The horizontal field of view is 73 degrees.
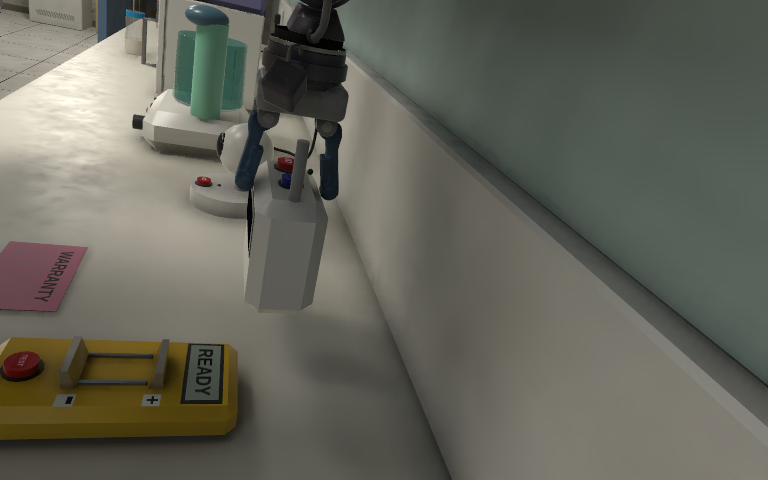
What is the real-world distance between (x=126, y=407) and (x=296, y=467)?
0.13 meters

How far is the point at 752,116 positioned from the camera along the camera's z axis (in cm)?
23.7

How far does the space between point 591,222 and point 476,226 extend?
0.10 meters

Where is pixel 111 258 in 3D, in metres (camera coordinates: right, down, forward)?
(-0.308, 0.021, 0.589)

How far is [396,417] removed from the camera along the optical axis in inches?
18.36

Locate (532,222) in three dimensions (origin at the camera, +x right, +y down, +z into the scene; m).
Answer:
(0.099, -0.012, 0.348)

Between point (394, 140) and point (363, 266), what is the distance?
0.18 meters

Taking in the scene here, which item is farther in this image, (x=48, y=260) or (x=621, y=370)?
(x=48, y=260)

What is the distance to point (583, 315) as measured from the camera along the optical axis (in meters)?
0.29

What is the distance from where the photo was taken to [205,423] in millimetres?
387

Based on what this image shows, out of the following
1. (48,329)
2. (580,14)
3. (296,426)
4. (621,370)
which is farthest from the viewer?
(48,329)

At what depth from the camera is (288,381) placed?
0.48 m

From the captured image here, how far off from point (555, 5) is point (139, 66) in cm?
141.2

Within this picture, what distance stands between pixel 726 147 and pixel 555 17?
19.0cm

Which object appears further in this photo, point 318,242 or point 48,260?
point 48,260

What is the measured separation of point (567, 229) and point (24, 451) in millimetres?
399

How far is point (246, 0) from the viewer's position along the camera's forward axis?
118.2 cm

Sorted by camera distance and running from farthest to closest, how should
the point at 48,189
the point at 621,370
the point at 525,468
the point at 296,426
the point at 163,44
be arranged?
the point at 163,44, the point at 48,189, the point at 296,426, the point at 525,468, the point at 621,370

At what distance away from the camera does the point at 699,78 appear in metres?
0.27

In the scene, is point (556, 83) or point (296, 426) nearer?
point (556, 83)

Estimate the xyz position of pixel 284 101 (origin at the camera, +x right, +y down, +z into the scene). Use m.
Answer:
(-0.067, -0.094, 0.353)

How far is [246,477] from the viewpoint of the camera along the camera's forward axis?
1.238ft

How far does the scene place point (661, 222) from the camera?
10.98 inches
